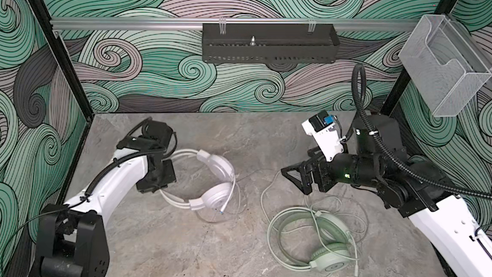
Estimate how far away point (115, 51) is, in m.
1.082
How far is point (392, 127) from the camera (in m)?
0.491
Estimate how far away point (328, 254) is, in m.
0.782
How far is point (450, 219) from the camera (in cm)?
43.3
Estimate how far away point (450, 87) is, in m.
0.789
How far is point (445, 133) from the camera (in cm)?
95.9
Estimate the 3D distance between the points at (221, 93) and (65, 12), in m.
0.586
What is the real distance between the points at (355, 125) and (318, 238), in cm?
48.7
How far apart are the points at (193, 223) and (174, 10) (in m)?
0.663
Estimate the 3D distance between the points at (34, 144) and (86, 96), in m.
0.341
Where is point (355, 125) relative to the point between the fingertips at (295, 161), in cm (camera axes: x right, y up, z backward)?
6.1, 7.3, 17.1
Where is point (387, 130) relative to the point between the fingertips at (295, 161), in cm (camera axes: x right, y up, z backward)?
9.6, 6.3, 20.5
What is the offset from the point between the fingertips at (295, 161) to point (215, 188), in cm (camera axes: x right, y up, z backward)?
-18.3, -8.1, -13.3
